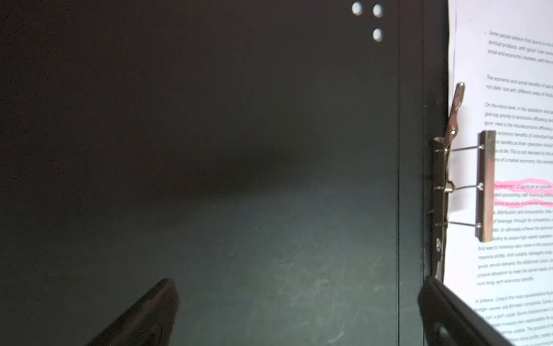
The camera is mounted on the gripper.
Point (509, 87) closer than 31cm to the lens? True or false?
true

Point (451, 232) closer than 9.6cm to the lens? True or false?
false

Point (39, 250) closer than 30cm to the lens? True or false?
true

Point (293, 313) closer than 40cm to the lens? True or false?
true

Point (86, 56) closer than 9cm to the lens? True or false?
false

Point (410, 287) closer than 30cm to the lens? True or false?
true

